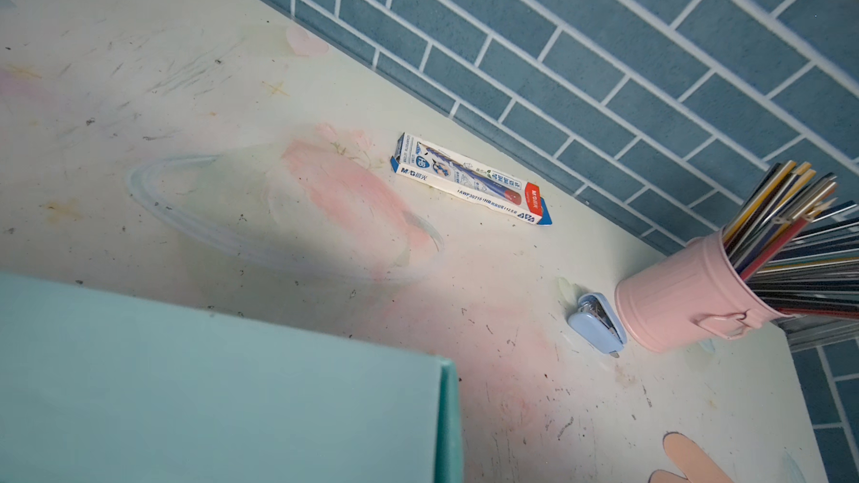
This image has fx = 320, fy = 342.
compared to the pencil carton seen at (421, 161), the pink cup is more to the right in this shot.
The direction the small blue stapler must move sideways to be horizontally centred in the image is left.
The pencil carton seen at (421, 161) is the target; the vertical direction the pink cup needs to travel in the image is up.
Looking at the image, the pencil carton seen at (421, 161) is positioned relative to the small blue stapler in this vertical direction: up.
